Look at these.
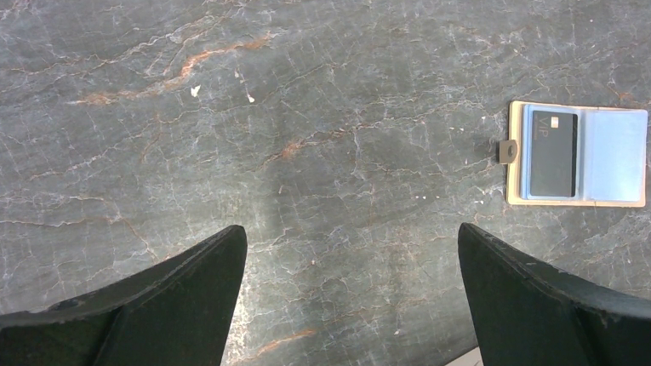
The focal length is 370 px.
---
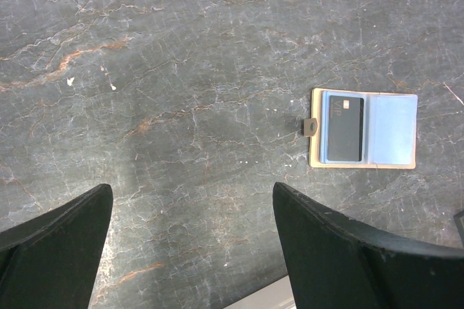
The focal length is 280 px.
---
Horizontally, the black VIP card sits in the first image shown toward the right.
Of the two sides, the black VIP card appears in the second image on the right.
